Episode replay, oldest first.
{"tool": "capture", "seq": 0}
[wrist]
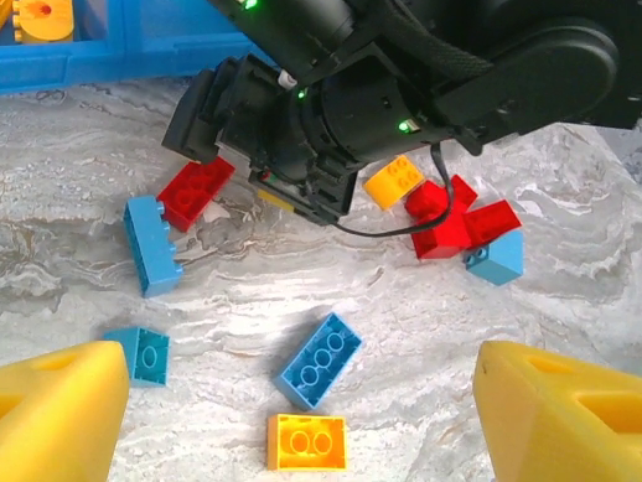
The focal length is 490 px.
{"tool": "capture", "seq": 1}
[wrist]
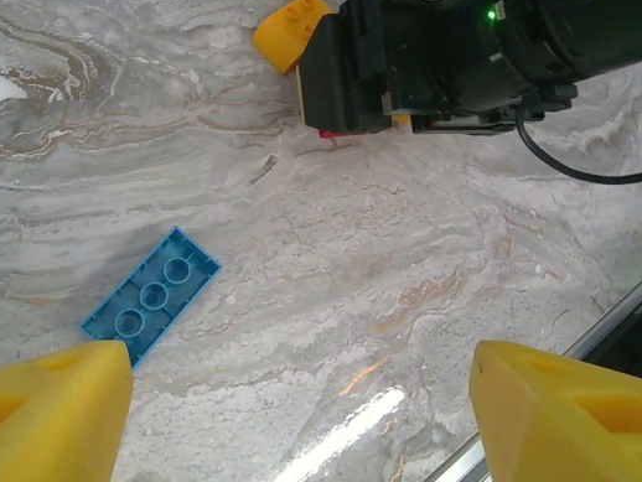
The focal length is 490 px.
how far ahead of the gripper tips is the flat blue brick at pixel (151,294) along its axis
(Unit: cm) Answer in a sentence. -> Depth-wise, along the approach, the flat blue brick at pixel (151,294) lies in front of the fingers by 11.7 cm.
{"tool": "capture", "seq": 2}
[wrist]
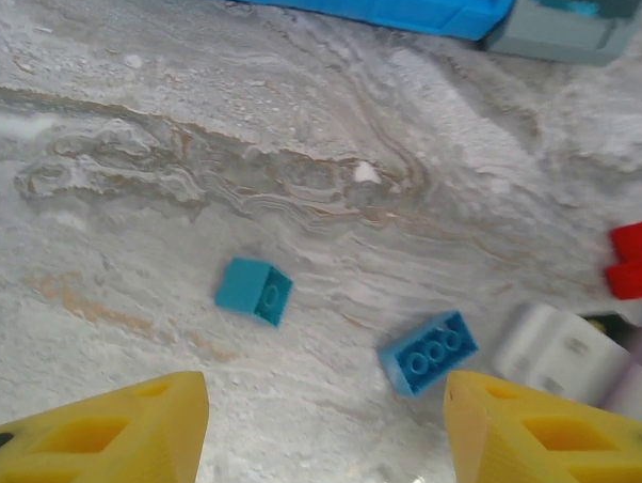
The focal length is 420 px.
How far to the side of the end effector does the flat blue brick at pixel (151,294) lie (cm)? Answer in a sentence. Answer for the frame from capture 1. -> The left/right displacement of the flat blue brick at pixel (151,294) relative to the tool tip is 7.0 cm left.
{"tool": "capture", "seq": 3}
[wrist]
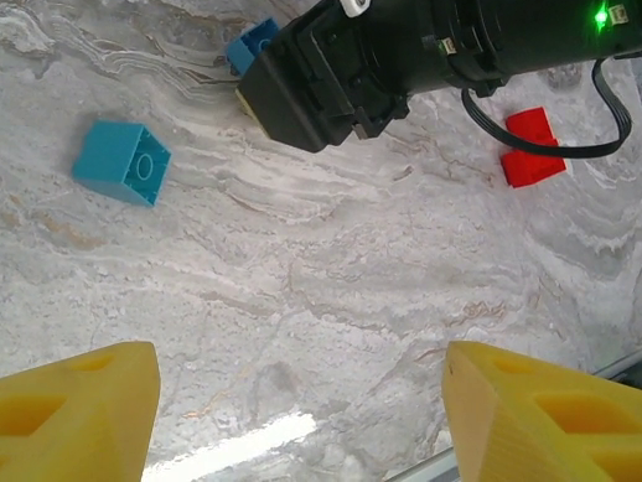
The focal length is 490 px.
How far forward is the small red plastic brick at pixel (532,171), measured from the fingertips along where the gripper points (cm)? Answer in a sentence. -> In the pointing direction, the distance still to close between the jaws and the small red plastic brick at pixel (532,171) is 32.0 cm.
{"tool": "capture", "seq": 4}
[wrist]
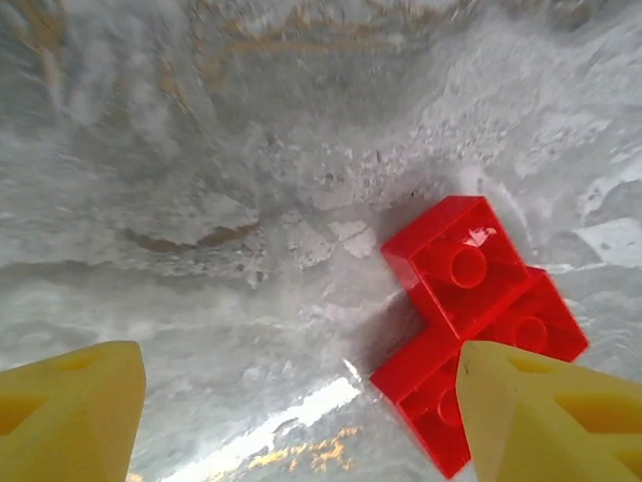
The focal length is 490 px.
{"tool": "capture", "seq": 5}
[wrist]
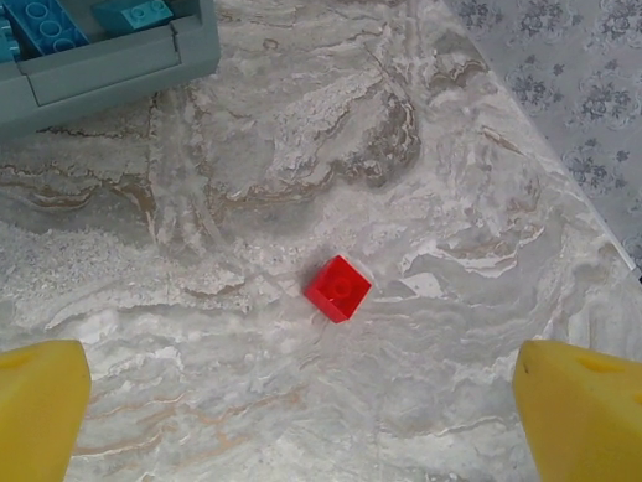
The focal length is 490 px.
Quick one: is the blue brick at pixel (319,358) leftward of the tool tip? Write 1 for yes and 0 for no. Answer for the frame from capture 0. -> 0
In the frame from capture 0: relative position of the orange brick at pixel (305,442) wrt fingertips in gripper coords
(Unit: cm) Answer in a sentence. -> Measured from the fingertips in the gripper frame, the orange brick at pixel (305,442) lies 0.5 cm right, 21.4 cm down and 14.2 cm forward.
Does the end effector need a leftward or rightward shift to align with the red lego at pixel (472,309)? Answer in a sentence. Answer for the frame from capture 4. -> Measured against the claw, the red lego at pixel (472,309) lies right.
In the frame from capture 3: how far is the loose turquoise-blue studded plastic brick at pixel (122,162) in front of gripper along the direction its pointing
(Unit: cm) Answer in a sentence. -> The approach-axis offset between the TCP and the loose turquoise-blue studded plastic brick at pixel (122,162) is 13.9 cm.
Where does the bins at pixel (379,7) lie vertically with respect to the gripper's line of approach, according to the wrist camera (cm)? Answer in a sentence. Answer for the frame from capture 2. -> From the hand camera's perspective, the bins at pixel (379,7) is offset from the gripper centerline by 9.3 cm up.
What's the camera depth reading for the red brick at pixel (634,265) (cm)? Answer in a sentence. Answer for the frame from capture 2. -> The distance from the camera to the red brick at pixel (634,265) is 37.1 cm.
